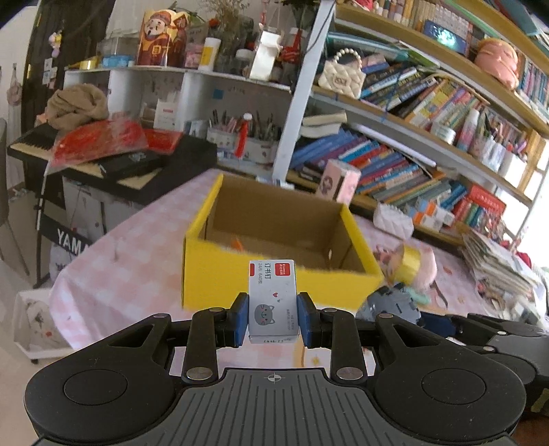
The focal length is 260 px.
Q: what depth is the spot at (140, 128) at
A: 72.3cm
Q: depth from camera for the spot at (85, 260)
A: 32.3cm
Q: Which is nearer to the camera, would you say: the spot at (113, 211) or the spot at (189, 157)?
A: the spot at (189, 157)
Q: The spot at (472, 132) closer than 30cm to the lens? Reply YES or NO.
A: NO
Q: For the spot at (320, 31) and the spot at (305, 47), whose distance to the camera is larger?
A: the spot at (305, 47)
